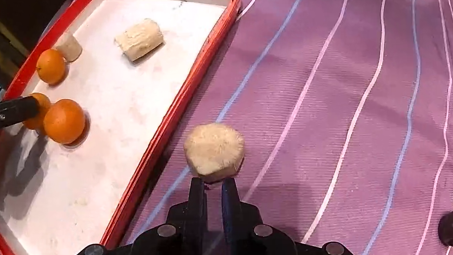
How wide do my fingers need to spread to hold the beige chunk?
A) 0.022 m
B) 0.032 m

B

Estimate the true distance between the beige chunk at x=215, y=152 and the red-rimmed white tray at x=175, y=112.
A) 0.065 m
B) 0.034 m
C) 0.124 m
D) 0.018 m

B

